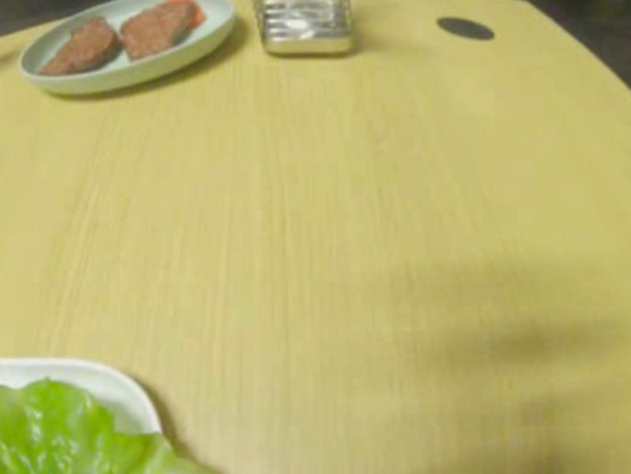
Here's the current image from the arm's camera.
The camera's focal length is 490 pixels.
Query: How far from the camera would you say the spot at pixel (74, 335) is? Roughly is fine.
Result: 9 in.
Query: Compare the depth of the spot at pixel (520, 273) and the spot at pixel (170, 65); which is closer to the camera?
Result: The spot at pixel (520, 273).
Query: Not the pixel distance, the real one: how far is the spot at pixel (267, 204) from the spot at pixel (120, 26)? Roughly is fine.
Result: 14 in.
